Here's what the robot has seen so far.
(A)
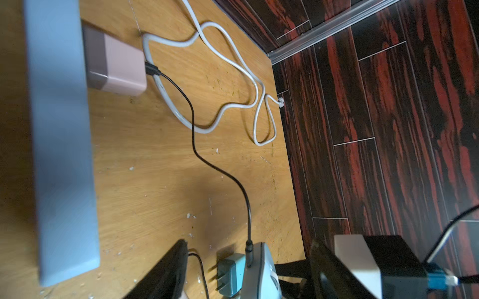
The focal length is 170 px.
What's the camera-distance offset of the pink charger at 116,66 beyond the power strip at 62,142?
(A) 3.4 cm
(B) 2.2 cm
(A)
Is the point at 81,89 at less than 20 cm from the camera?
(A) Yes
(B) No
(A)
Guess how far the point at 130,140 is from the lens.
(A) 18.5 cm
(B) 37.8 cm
(A)
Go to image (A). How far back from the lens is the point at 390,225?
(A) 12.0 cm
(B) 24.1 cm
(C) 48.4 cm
(C)
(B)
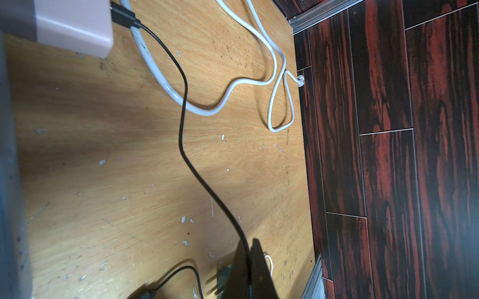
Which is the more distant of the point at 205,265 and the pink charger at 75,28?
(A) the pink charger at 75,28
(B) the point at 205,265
(B)
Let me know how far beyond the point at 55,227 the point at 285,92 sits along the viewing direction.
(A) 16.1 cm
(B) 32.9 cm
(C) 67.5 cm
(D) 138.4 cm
(B)
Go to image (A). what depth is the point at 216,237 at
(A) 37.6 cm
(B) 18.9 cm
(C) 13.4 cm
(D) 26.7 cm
(D)
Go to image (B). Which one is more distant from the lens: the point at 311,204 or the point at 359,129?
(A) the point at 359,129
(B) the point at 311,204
(B)
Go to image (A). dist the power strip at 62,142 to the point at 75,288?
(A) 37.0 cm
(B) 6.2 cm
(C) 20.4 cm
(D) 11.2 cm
(D)
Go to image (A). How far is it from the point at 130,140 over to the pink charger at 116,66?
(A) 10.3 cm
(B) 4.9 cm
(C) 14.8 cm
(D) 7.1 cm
(D)
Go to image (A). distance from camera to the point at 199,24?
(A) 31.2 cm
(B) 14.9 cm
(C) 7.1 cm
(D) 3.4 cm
(A)
